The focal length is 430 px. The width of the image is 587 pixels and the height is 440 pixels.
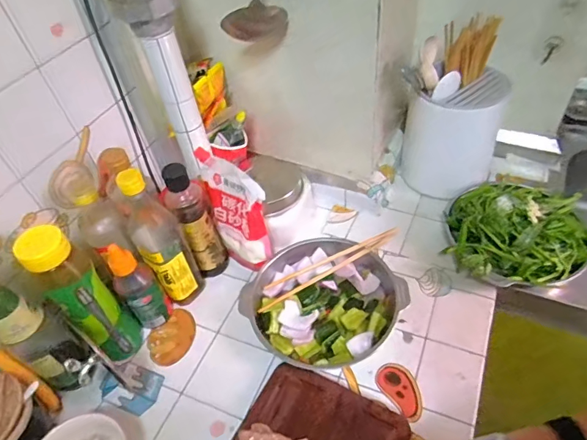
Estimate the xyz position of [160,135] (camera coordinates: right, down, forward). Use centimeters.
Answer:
(-22.9, -14.5, 75.0)

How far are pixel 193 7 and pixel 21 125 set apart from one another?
32.6cm

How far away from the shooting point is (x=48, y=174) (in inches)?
23.05

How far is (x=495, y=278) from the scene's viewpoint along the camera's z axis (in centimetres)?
63.2

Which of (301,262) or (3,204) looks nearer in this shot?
(3,204)

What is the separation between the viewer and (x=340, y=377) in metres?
0.596

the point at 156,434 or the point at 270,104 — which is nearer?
the point at 156,434

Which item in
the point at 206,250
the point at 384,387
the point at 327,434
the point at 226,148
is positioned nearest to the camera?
the point at 327,434

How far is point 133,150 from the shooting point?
0.702m

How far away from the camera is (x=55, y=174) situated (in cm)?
59.4

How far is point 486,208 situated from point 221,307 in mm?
453

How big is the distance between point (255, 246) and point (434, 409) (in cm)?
34.6

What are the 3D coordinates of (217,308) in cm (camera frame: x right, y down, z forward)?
(-12.2, 14.3, 69.8)

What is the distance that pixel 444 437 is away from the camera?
533mm

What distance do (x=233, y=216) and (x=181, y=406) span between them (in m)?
0.282

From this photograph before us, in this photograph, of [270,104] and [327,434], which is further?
[270,104]

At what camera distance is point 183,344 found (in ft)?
2.177

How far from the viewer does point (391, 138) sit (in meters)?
0.836

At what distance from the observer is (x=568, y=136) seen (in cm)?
100.2

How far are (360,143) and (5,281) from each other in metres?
0.553

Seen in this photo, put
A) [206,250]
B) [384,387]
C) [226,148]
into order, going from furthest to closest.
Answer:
[226,148] → [206,250] → [384,387]

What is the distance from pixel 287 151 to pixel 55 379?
1.707 feet

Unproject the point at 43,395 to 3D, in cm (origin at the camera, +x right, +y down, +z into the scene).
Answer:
(-34.2, 24.1, 60.2)
